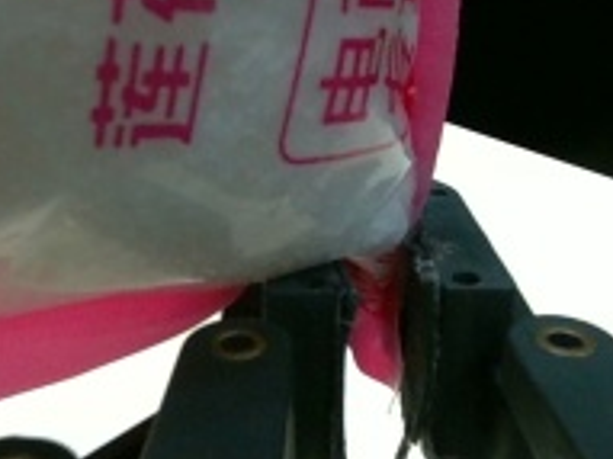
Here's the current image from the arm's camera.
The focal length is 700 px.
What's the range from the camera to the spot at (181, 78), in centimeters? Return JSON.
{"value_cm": 6.3}
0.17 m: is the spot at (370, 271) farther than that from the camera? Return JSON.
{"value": false}
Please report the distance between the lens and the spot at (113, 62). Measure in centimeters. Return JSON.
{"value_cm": 5.9}
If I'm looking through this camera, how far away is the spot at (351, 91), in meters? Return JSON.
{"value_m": 0.073}
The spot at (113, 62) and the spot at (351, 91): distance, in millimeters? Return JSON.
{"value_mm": 26}
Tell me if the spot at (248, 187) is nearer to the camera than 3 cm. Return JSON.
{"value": false}
